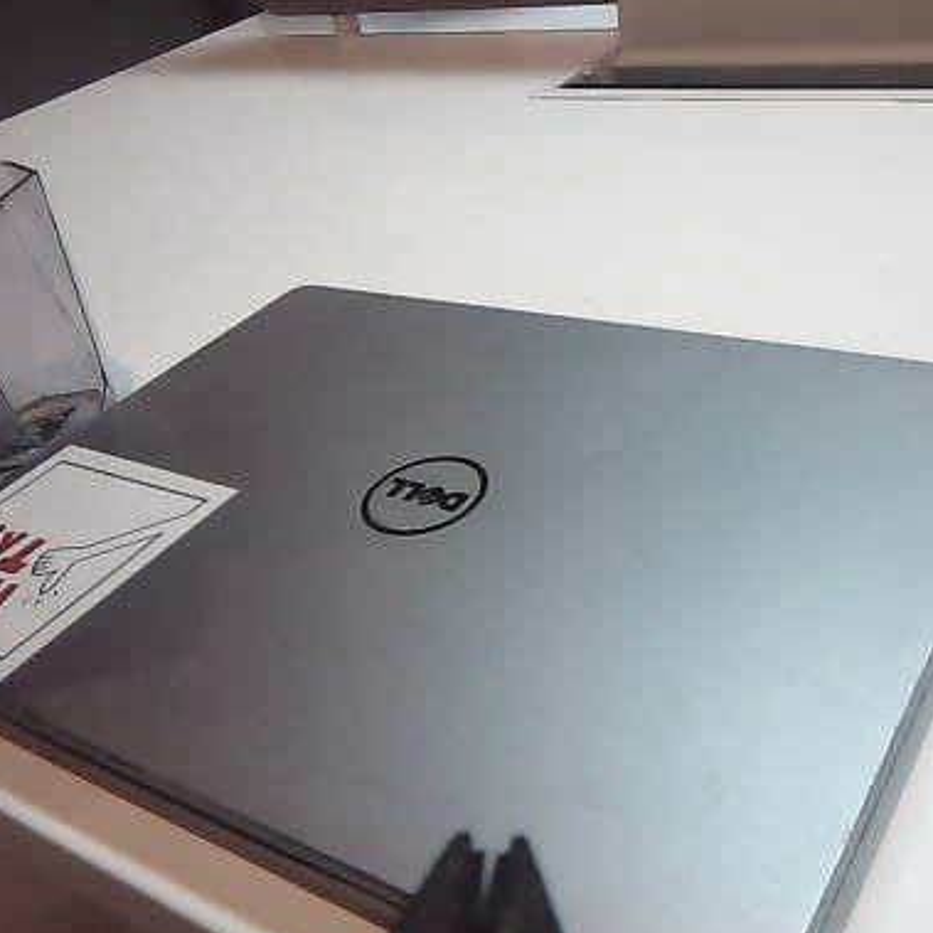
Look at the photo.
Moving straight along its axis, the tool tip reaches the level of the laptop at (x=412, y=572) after 186 millimeters.
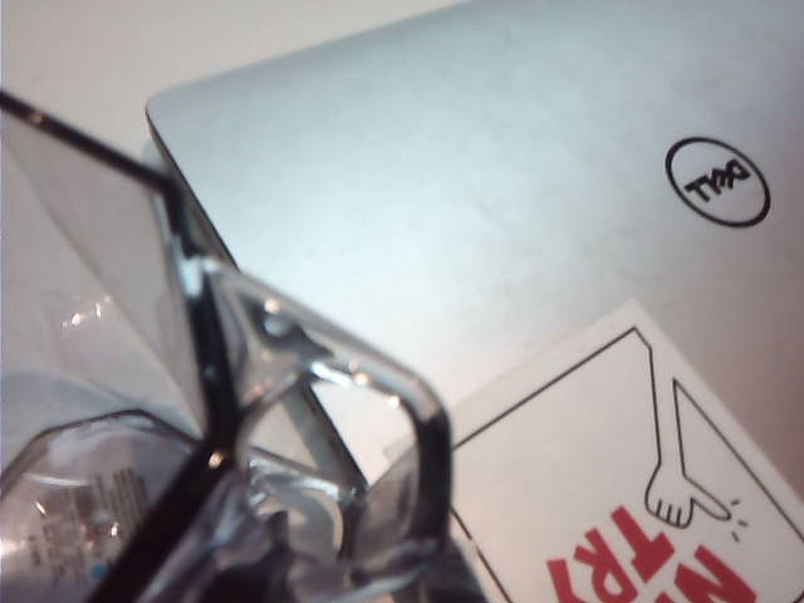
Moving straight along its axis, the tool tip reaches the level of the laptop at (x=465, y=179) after 118 millimeters.
